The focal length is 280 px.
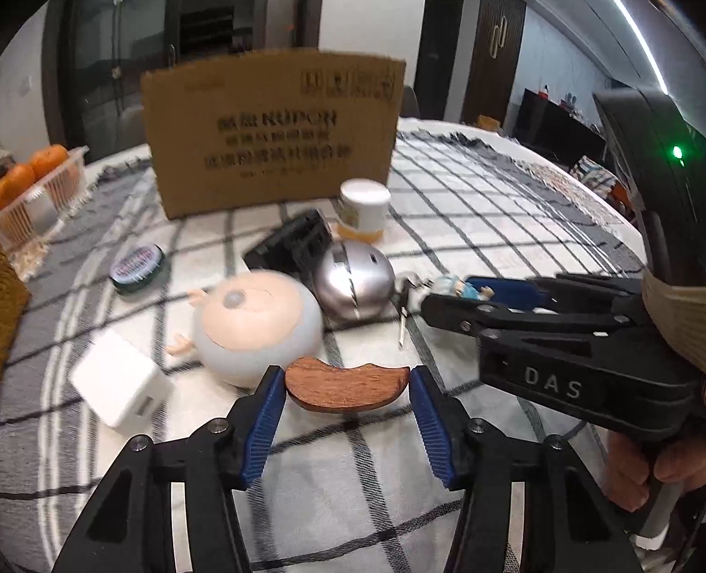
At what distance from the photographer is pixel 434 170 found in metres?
0.385

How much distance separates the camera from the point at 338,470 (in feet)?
0.351

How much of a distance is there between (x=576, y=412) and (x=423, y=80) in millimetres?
3357

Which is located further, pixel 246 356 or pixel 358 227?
pixel 358 227

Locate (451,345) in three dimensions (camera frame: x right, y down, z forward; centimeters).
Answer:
(6.0, 3.6, 16.4)

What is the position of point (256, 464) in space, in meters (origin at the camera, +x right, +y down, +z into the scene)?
(-0.029, 0.053, 0.069)

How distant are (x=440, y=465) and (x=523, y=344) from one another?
0.046 metres

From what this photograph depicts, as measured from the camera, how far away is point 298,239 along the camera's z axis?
17.9 centimetres

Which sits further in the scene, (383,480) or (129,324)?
(129,324)

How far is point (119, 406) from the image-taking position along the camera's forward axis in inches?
3.54

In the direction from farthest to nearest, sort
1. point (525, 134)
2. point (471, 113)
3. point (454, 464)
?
point (525, 134) > point (471, 113) > point (454, 464)

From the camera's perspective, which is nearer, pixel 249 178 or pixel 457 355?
pixel 457 355

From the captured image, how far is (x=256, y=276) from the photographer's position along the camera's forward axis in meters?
0.145

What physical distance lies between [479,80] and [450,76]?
0.367 metres

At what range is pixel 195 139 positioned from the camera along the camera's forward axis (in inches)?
7.46

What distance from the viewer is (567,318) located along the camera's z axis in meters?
0.083

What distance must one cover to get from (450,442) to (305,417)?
0.254ft

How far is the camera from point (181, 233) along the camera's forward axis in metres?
0.224

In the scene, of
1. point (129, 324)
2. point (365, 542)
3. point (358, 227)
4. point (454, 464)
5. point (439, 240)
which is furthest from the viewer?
point (439, 240)

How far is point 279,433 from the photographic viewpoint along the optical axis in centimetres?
11.7

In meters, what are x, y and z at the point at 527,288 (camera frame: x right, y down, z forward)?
(0.100, 0.000, 0.140)

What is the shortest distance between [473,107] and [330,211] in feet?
9.774

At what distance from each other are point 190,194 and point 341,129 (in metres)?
0.150
